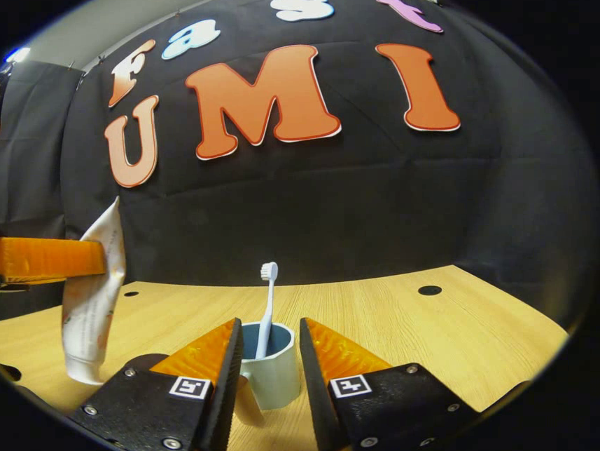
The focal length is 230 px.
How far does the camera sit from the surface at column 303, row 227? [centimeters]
51.1 cm

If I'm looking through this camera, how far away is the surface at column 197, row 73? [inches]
16.4 in

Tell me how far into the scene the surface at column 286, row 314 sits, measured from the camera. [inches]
15.6 in

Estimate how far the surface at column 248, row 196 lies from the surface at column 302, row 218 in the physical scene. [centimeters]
13.5 cm

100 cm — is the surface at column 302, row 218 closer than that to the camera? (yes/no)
yes

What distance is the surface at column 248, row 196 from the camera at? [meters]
0.504 m

